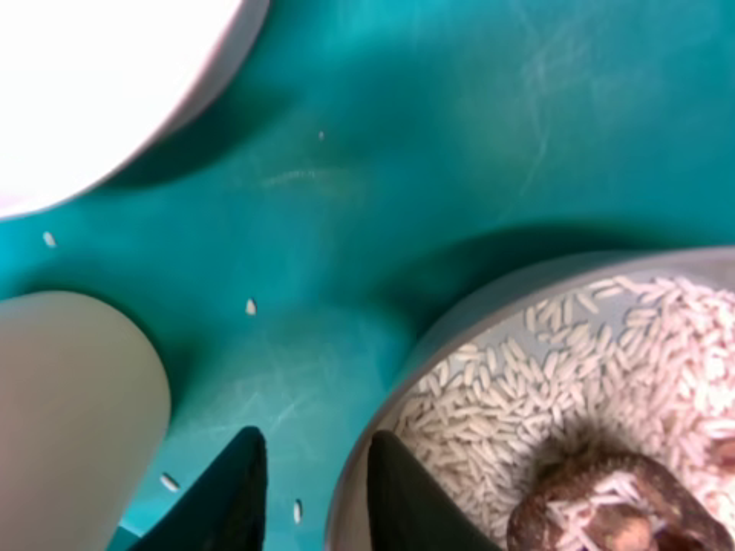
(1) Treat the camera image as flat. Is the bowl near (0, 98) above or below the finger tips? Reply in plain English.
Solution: In the camera image, the bowl near (0, 98) is above the finger tips.
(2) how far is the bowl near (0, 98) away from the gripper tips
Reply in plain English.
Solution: The bowl near (0, 98) is 111 mm away.
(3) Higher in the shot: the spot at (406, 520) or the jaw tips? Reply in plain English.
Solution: The jaw tips are higher in the shot.
